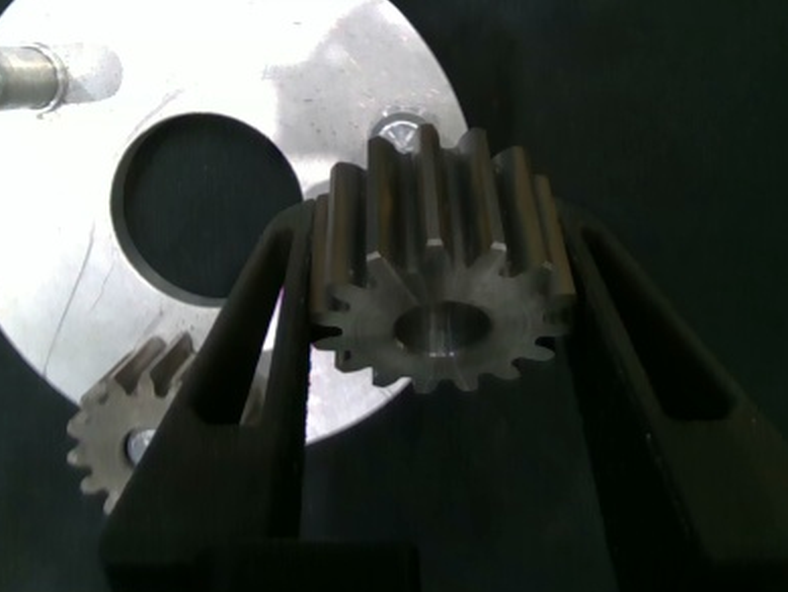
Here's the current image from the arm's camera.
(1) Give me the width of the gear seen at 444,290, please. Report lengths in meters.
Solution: About 0.037 meters
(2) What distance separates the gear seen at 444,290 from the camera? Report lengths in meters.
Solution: About 0.095 meters
